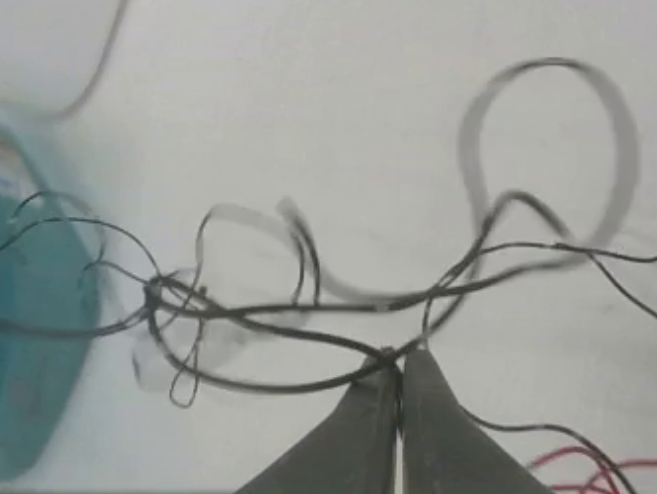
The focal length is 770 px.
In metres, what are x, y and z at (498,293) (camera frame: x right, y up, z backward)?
(0.072, -0.019, -0.320)

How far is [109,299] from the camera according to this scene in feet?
1.794

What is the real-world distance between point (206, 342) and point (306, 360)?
88mm

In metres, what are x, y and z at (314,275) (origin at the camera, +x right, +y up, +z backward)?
(-0.006, -0.014, -0.403)

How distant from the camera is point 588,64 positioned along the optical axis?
315 millimetres

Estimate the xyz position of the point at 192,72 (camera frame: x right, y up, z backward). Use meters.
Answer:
(-0.089, 0.117, -0.533)

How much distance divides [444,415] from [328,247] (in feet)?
0.966

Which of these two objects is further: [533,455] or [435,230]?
[435,230]

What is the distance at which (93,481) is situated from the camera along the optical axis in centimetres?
51.5

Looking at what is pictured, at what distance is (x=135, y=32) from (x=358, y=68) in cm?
25.1

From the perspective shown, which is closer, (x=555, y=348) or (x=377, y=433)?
(x=377, y=433)

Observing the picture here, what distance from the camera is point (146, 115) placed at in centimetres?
56.3

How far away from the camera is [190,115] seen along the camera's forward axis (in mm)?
524

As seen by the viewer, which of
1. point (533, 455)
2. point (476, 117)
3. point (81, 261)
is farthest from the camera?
point (81, 261)

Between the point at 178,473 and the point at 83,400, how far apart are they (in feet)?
0.413

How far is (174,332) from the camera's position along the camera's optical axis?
0.483 meters

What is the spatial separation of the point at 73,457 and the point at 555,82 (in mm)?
407

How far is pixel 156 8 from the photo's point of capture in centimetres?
58.5

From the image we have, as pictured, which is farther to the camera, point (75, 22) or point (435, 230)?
point (75, 22)

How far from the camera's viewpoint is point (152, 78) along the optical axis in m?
0.567

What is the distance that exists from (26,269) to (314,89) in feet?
0.709

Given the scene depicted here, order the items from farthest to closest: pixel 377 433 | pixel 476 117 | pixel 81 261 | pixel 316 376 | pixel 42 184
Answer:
pixel 42 184
pixel 81 261
pixel 316 376
pixel 476 117
pixel 377 433

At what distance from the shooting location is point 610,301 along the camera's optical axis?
0.283 metres
